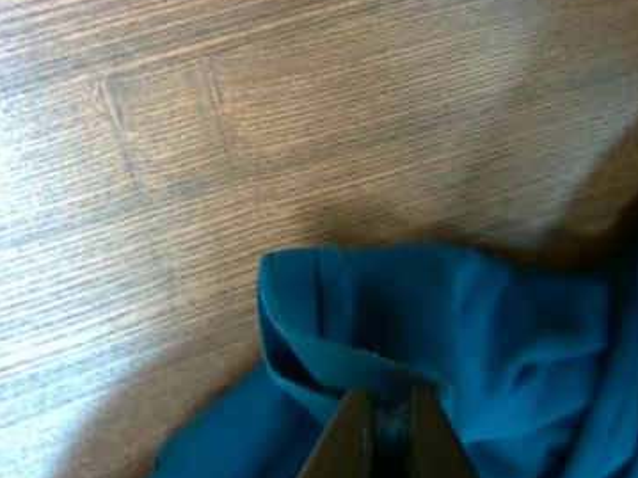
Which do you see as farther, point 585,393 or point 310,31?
point 585,393

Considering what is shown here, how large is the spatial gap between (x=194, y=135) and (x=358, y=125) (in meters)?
0.063

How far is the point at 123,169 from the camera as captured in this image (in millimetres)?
222

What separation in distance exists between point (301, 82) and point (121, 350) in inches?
5.09

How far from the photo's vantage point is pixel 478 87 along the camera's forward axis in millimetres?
237

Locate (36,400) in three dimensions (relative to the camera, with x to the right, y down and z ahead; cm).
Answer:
(-11.0, 6.3, 24.6)

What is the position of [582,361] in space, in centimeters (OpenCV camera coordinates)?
(11.8, 5.5, 24.8)

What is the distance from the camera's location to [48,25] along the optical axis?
0.203 meters

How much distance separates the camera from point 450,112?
23.9 centimetres

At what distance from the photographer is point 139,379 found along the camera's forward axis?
0.251 metres

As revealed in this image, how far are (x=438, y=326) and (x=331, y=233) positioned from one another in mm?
59

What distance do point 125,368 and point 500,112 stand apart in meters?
0.190

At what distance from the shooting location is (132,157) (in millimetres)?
222

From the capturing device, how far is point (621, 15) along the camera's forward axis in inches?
9.39

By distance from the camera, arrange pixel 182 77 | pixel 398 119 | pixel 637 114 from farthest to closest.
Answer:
1. pixel 637 114
2. pixel 398 119
3. pixel 182 77

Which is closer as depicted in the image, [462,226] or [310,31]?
[310,31]

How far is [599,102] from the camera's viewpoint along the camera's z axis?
0.821 feet

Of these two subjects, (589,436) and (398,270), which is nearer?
(398,270)

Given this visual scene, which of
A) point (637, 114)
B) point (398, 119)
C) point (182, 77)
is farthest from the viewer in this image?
point (637, 114)

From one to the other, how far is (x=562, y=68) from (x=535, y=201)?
2.43 inches

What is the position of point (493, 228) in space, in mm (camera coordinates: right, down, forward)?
(81, -5, 261)

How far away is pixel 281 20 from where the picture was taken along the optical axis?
215 mm

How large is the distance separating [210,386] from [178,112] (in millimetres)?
117
